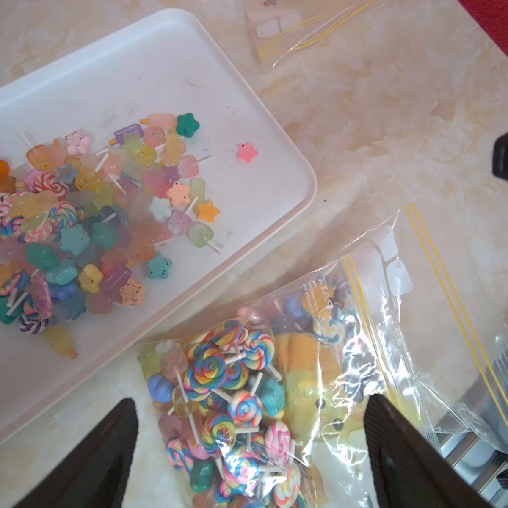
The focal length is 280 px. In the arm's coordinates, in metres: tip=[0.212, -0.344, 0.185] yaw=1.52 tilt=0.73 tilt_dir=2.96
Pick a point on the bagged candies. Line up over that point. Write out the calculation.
Bagged candies: pixel (224, 374)
Spot straight below the gripper: (228, 364)
Error right in the picture ≈ -0.003 m
Error up in the picture ≈ -0.006 m
Picture right, in the arm's axes = (cos(yaw), sin(yaw)) = (cos(1.52), sin(1.52)) = (0.051, 0.999)
Picture up, in the arm's axes = (-sin(yaw), cos(yaw)) = (-0.999, 0.051)
Move = error right × picture right + error up × picture up = -0.003 × (0.051, 0.999) + (-0.006) × (-0.999, 0.051) = (0.006, -0.003) m
Goal = tip + move = (0.212, -0.344) + (0.006, -0.003) = (0.218, -0.347) m
Length of the move = √(0.006² + (-0.003)²) = 0.007 m
Already lined up (within 0.02 m)? 0.007 < 0.02, so yes
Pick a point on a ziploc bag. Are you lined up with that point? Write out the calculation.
Ziploc bag: pixel (329, 351)
Spot straight below the gripper: (228, 364)
Error right in the picture ≈ 0.078 m
Error up in the picture ≈ 0.009 m
Picture right, in the arm's axes = (cos(yaw), sin(yaw)) = (cos(1.52), sin(1.52)) = (0.051, 0.999)
Picture up, in the arm's axes = (-sin(yaw), cos(yaw)) = (-0.999, 0.051)
Move = error right × picture right + error up × picture up = 0.078 × (0.051, 0.999) + 0.009 × (-0.999, 0.051) = (-0.005, 0.078) m
Goal = tip + move = (0.212, -0.344) + (-0.005, 0.078) = (0.207, -0.266) m
Length of the move = √((-0.005)² + 0.078²) = 0.078 m
Lined up (within 0.02 m)? 0.078 ≥ 0.02, so no
